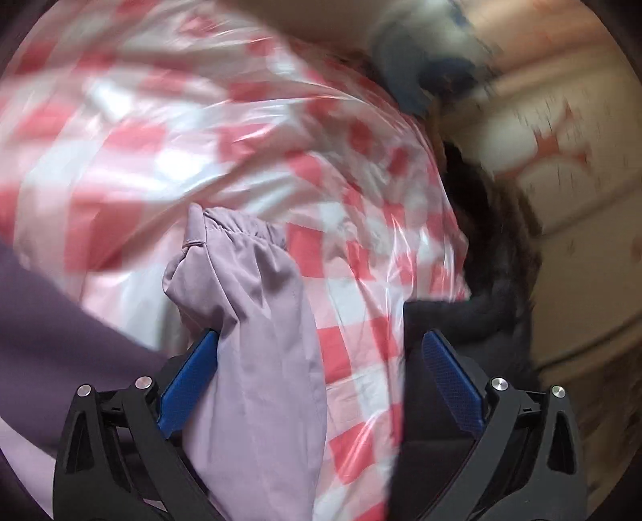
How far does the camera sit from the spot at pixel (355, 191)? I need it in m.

0.358 m

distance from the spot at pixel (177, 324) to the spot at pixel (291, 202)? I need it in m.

0.168 m

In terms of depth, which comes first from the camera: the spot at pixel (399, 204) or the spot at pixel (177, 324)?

the spot at pixel (177, 324)

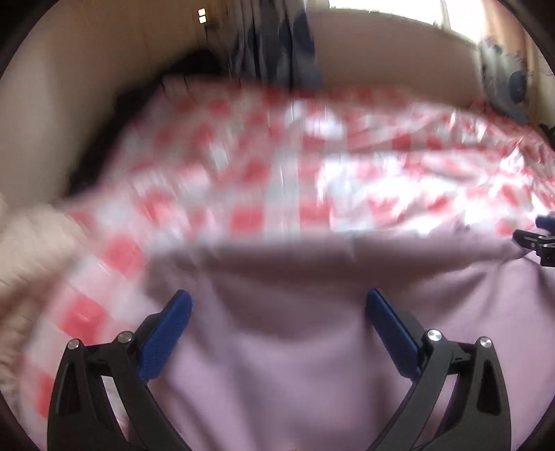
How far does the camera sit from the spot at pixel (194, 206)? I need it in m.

0.363 m

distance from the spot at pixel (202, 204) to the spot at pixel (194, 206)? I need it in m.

0.017 m

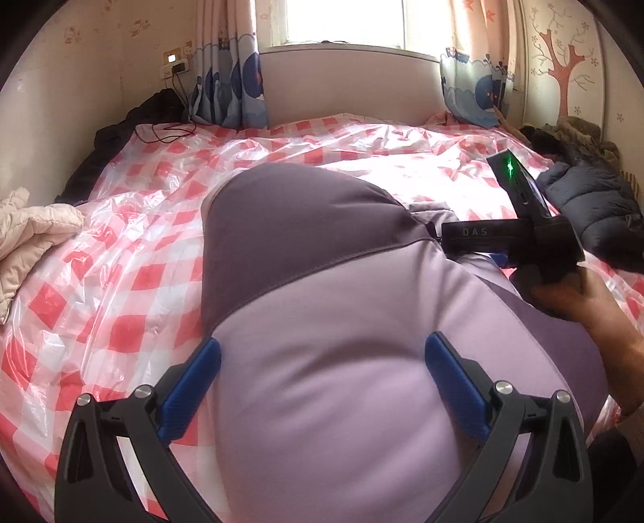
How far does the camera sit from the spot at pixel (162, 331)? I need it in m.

0.258 m

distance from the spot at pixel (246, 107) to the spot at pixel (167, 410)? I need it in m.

1.057 m

